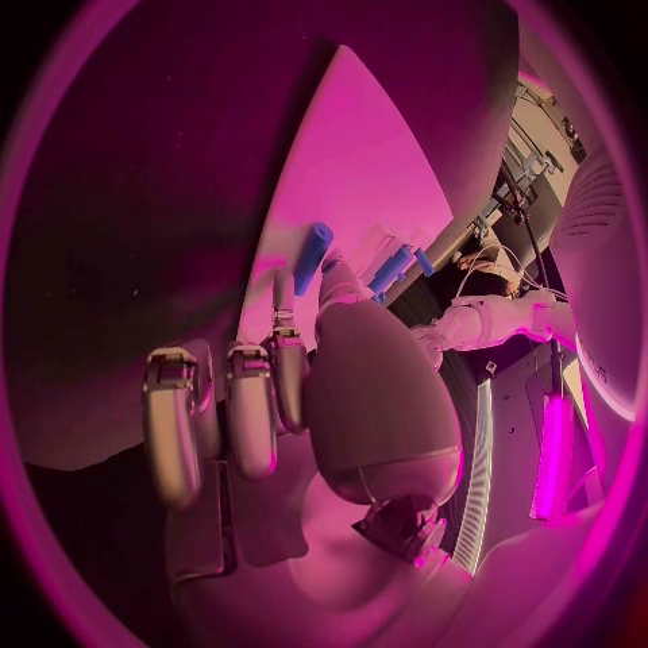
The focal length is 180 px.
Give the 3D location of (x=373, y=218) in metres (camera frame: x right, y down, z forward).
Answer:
(0.046, -0.072, 0.141)

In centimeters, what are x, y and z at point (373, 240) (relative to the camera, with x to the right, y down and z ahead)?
(5.2, -6.3, 16.2)

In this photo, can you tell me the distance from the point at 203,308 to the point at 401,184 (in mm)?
170

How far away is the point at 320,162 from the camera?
0.077m

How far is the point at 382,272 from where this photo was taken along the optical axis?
0.200m

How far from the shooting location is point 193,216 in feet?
0.212

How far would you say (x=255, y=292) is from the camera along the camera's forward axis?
12.8 centimetres

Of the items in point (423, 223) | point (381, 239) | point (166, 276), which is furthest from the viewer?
point (423, 223)

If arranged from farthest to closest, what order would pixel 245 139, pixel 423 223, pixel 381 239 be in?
pixel 423 223 > pixel 381 239 > pixel 245 139

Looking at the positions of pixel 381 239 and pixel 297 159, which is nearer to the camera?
pixel 297 159

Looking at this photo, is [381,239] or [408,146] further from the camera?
[381,239]

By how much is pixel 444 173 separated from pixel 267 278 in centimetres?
20.5

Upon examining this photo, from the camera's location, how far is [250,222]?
0.286 feet

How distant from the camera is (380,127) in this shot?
7.4cm

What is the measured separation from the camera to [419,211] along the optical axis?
18.1cm

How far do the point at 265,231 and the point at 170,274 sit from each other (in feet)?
0.182

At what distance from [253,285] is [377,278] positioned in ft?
0.480

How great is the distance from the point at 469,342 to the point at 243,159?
19.32 inches

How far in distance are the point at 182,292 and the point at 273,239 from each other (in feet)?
0.198

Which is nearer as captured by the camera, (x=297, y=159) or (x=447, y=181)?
(x=297, y=159)

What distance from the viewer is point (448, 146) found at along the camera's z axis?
111mm

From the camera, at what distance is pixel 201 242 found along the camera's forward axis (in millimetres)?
77

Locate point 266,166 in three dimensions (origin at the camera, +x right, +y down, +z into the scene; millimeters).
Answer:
(-23, -57, 69)
